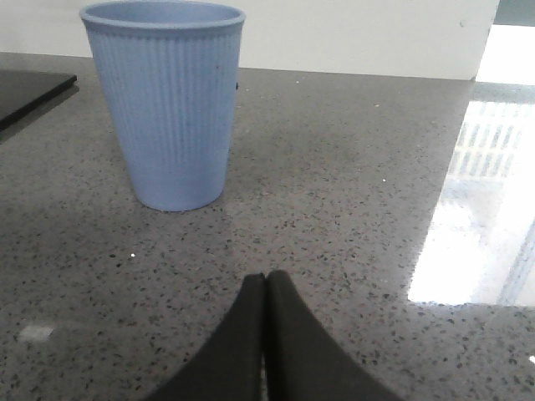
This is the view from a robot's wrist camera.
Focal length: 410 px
I need to move sideways to line up with the light blue ribbed cup at (x=165, y=54), and the move is 1.9 inches left.
In the gripper's camera frame, the direction toward the light blue ribbed cup at (x=165, y=54) is up.
